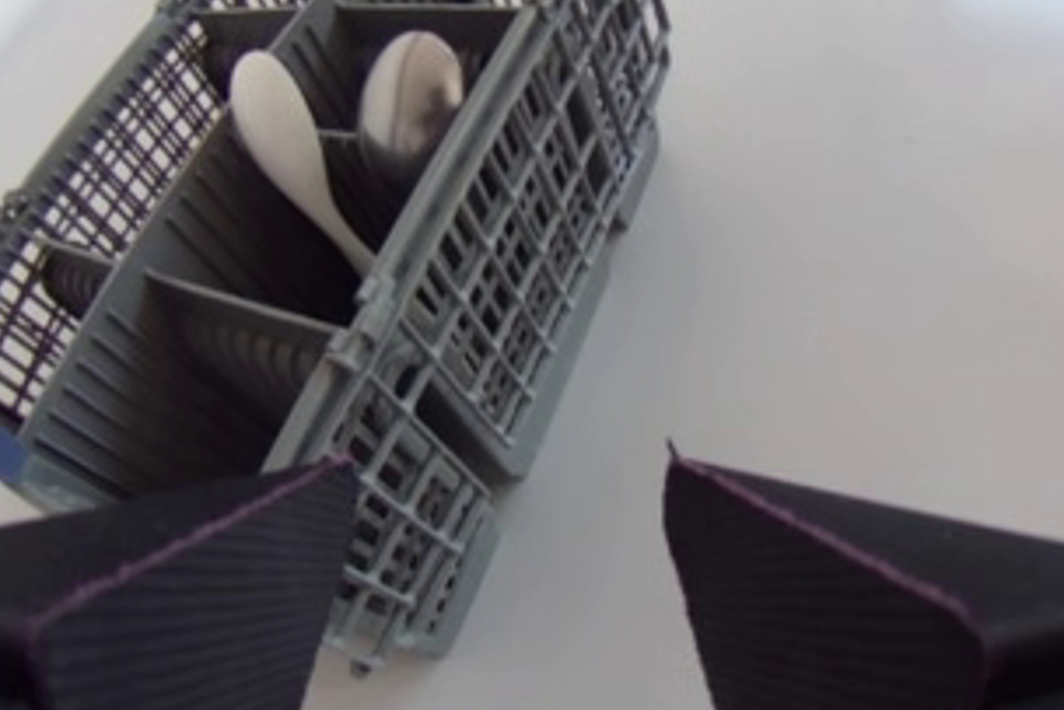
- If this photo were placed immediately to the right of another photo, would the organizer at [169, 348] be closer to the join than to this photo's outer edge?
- Yes
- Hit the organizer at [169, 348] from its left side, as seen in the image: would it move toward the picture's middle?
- Yes
